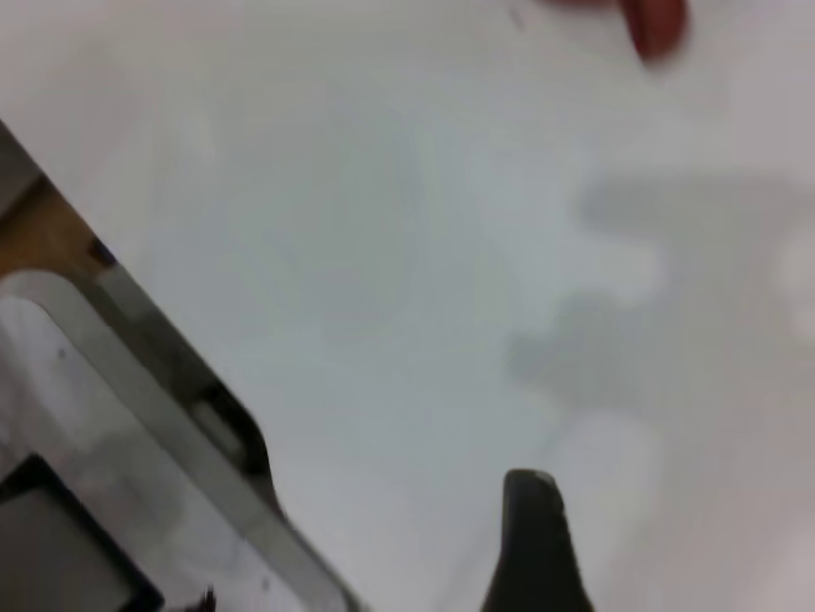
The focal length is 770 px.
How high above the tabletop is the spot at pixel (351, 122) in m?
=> 0.000
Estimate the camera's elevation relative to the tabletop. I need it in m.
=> 0.395
